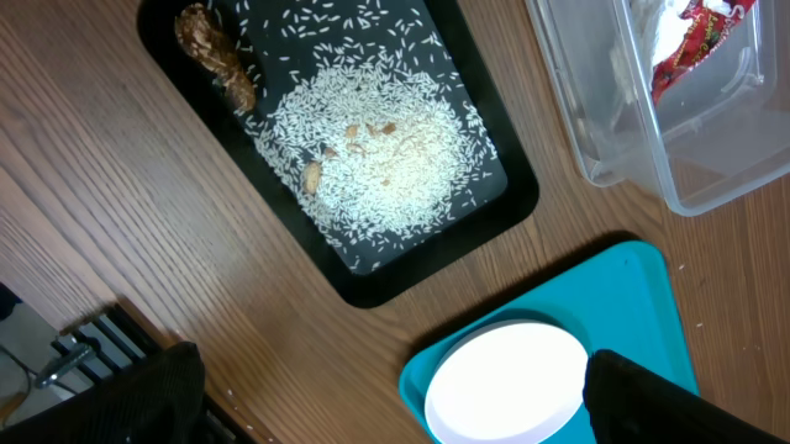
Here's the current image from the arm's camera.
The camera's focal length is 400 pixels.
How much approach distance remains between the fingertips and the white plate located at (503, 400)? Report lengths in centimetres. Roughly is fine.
25
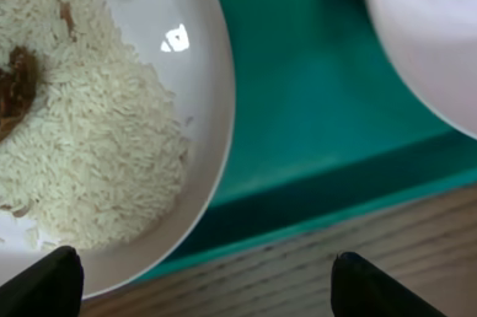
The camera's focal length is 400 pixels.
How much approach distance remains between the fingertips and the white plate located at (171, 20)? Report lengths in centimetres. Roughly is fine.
8
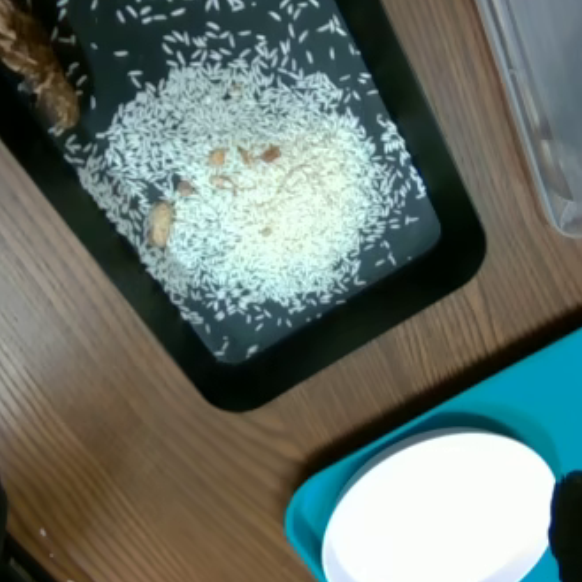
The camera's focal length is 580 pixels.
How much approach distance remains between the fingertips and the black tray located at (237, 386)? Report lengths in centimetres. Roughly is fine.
23
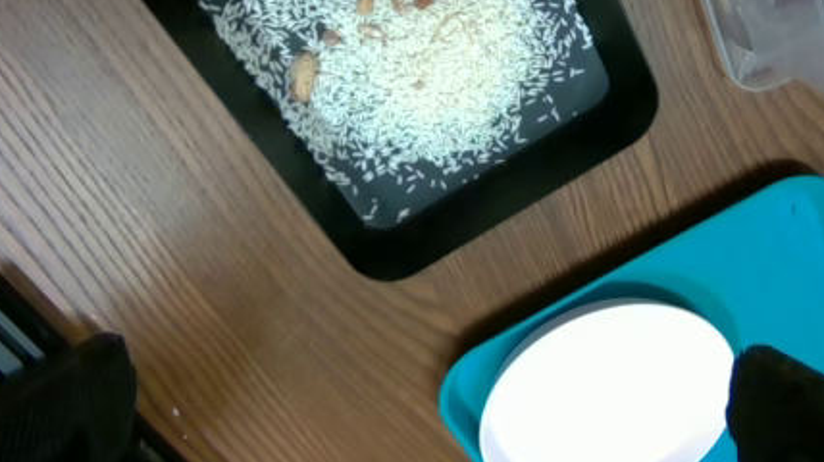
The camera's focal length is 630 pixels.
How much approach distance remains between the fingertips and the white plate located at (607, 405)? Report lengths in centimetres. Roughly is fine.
25
